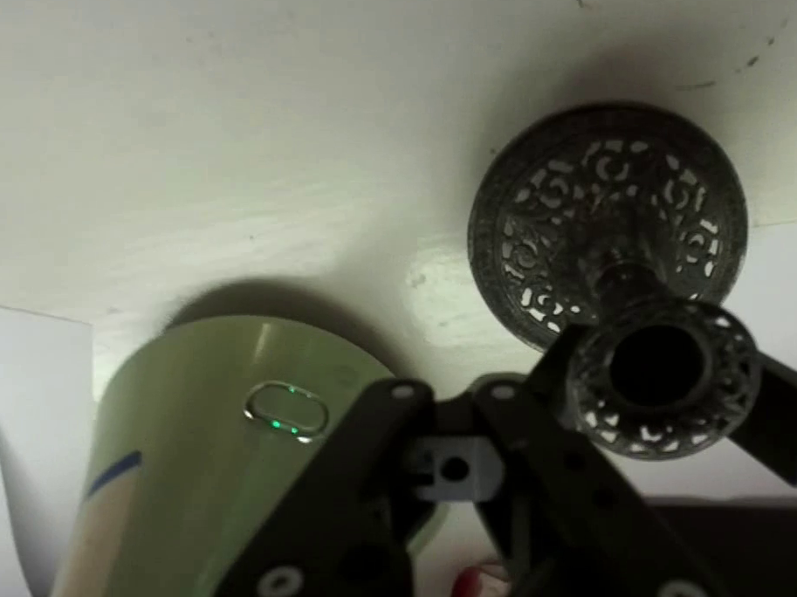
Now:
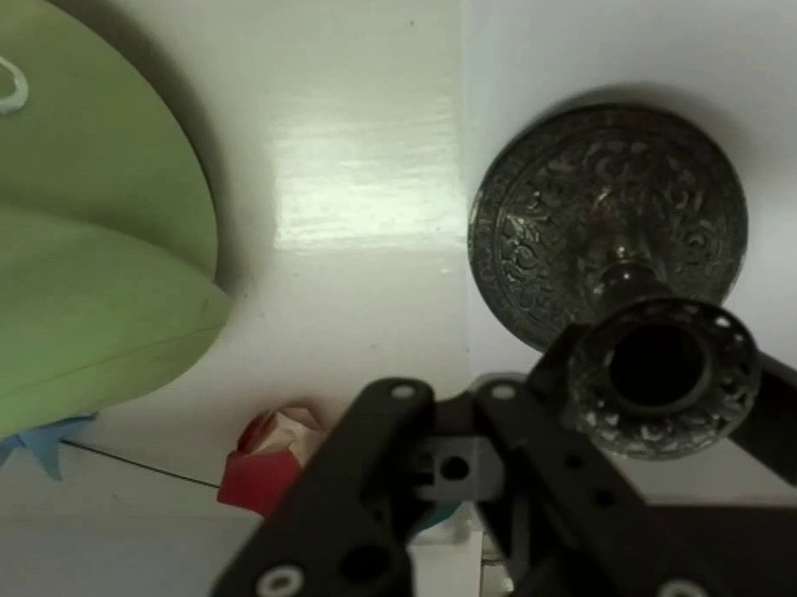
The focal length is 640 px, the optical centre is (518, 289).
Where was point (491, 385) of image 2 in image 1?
on the gripper
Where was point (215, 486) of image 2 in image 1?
out of view
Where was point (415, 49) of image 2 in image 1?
hidden
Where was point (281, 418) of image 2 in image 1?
[483, 576]
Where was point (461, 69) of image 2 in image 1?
hidden
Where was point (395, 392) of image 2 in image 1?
on the gripper
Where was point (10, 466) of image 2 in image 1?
out of view
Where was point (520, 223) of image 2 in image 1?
moved
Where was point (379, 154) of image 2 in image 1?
hidden
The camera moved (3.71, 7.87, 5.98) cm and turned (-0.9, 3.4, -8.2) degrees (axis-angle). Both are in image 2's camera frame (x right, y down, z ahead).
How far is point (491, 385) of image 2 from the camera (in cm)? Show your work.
In image 1: it moves with the camera, so can't triangulate
Depth by eye ≈ 12.5 cm
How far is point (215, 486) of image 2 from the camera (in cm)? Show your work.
In image 1: out of view, so can't triangulate
Depth by eye ≈ 27.6 cm
